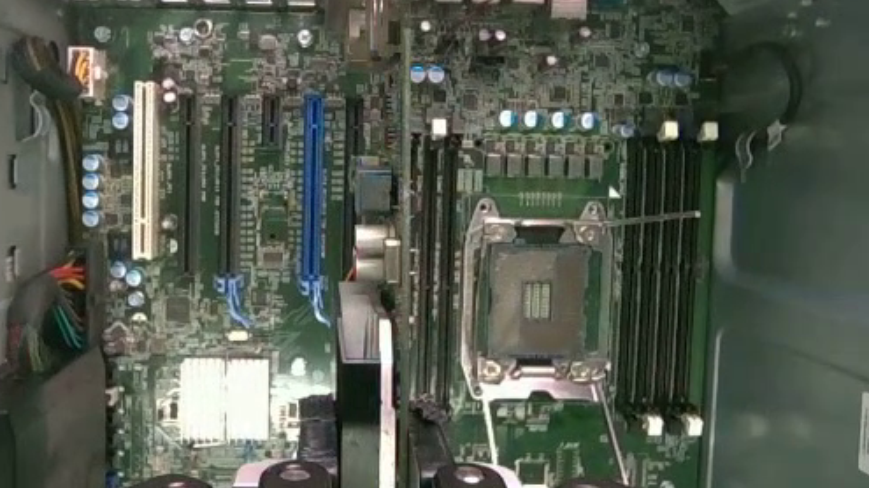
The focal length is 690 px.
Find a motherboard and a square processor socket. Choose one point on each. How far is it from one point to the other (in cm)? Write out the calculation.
Motherboard: pixel (508, 171), depth: about 34.6 cm
Square processor socket: pixel (536, 283), depth: about 35.2 cm
Gap across the image: about 5.9 cm
Depth gap = 35.2 - 34.6 = 0.6 cm
Straight-line distance = sqrt(gap across the image^2 + depth gap^2) = sqrt(5.9^2 + 0.6^2) = 5.9 cm
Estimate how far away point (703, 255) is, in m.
0.354
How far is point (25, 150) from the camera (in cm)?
29.8
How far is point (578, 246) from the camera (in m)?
0.351
